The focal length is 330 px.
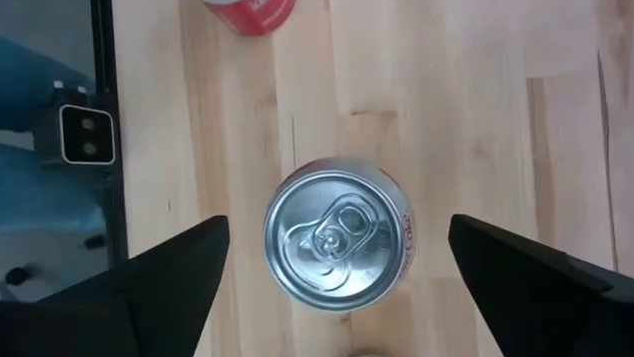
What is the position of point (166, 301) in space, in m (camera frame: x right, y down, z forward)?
(-0.032, 0.026, 0.070)

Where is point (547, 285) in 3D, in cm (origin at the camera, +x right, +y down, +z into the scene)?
(4.9, 2.3, 6.9)

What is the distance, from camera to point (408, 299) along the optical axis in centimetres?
23.6

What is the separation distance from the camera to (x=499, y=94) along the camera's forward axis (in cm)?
22.2

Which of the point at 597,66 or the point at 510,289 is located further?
the point at 597,66

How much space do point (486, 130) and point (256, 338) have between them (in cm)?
23.1

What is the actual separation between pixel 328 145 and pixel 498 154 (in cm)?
11.9

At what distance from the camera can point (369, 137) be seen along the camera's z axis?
23.8 centimetres

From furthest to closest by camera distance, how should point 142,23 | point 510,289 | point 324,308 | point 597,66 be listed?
point 142,23 > point 597,66 > point 324,308 > point 510,289

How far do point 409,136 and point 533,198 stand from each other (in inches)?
3.65

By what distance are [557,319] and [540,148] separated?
0.620 feet

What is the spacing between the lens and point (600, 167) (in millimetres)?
212

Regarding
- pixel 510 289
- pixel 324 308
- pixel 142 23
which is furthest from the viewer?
pixel 142 23

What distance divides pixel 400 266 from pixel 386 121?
13.9cm

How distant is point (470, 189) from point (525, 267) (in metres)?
0.163

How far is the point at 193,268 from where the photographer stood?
8.1cm

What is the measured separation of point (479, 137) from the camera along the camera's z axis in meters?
0.225

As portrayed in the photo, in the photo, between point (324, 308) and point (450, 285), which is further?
point (450, 285)

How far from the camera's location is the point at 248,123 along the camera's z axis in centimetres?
25.5

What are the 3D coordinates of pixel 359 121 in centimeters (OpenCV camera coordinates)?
(3.1, -4.2, 23.9)

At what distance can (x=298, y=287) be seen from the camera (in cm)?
12.5

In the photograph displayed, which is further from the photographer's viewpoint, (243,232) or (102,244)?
(102,244)

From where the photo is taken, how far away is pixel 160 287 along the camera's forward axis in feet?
0.221
